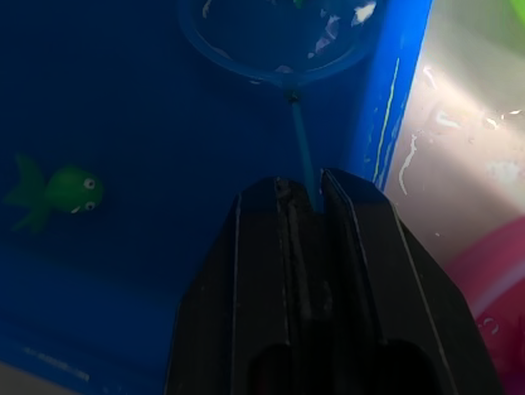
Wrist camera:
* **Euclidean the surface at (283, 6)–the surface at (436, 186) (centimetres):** 9.0
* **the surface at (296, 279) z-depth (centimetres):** 6.5
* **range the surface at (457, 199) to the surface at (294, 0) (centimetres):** 9.8
